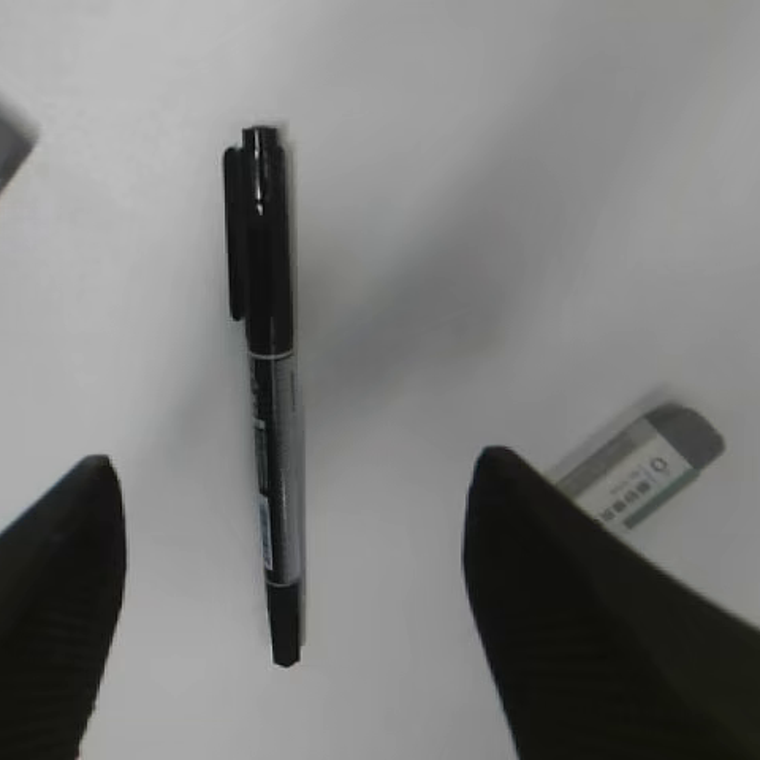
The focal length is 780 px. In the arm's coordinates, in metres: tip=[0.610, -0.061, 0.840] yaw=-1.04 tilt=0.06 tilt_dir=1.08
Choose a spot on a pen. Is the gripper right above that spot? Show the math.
Pen: pixel (255, 167)
Going straight down, the gripper lands at: (301, 367)
Offset right in the image ≈ -0.010 m
Offset up in the image ≈ 0.045 m
Image right, in the arm's axes = (cos(yaw), sin(yaw)) = (cos(-1.04), sin(-1.04)) = (0.506, -0.862)
Image up, in the arm's axes = (-sin(yaw), cos(yaw)) = (0.862, 0.506)
Move = offset right × image right + offset up × image up = -0.010 × (0.506, -0.862) + 0.045 × (0.862, 0.506) = (0.034, 0.031) m
New position = tip + move = (0.610, -0.061) + (0.034, 0.031) = (0.644, -0.030) m
Length of the move = √(0.034² + 0.031²) = 0.046 m
Lined up (within 0.02 m)? 0.046 ≥ 0.02, so no
